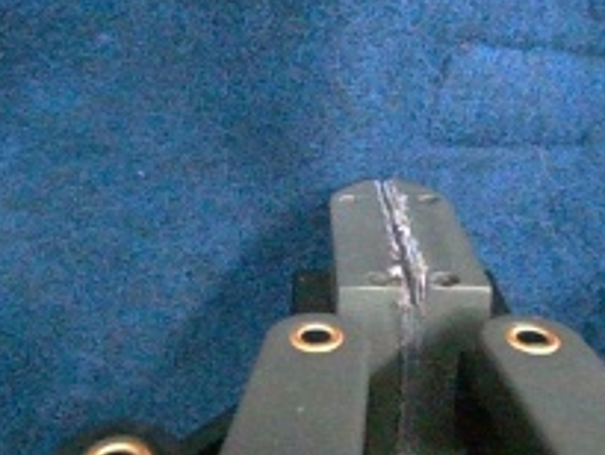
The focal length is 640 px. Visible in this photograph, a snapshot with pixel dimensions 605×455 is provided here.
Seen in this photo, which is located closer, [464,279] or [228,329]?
[464,279]

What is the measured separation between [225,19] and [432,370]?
0.292 feet

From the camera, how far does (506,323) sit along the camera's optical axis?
0.250 feet

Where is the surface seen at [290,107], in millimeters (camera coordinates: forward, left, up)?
(136, 2, 26)

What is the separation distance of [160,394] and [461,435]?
0.07 m

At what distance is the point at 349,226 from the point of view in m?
0.10

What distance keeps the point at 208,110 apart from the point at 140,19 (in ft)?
0.08

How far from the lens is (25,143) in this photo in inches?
5.32

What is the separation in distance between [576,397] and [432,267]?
2.6 centimetres

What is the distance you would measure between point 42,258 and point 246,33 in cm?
6.3

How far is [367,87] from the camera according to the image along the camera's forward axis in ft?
0.45

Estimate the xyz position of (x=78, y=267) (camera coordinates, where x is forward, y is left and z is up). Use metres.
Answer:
(0.135, 0.046, -0.008)

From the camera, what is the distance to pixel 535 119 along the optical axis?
0.454ft

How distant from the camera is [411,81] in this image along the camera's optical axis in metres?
0.14

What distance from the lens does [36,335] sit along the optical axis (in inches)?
5.27

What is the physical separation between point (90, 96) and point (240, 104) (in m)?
0.03

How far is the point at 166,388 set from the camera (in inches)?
4.98

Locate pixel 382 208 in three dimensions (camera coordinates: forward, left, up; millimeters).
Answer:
(103, -13, 3)

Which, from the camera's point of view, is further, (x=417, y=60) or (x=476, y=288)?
(x=417, y=60)

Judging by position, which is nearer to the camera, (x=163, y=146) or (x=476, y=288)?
(x=476, y=288)

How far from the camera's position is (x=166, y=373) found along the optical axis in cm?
13.0
